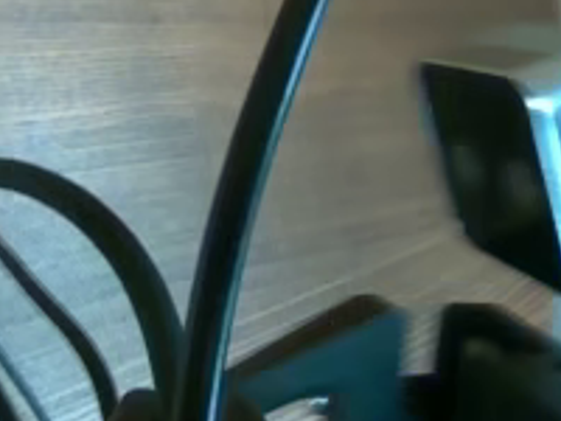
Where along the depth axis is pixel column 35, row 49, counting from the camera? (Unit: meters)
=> 0.401 meters
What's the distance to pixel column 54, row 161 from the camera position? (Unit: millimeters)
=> 412 millimeters
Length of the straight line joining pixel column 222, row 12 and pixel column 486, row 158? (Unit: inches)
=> 14.0 inches
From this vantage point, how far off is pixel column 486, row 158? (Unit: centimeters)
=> 17.1 centimeters
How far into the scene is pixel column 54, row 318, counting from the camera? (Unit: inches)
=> 16.3 inches
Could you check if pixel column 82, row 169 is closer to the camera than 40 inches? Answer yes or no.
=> yes
